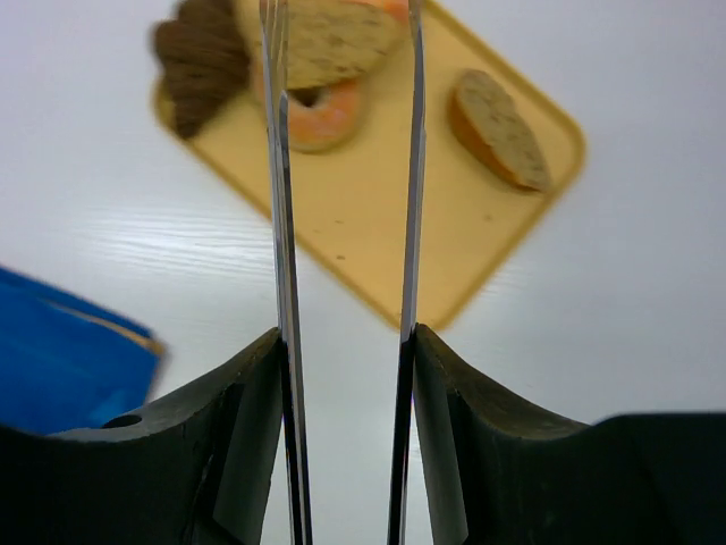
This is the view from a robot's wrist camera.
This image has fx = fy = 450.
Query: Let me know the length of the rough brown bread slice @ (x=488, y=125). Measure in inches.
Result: 4.3 in
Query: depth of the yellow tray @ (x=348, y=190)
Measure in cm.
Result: 36.7 cm
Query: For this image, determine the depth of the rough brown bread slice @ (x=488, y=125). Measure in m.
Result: 0.341 m
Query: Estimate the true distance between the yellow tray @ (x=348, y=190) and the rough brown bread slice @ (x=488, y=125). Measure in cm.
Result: 11.9 cm
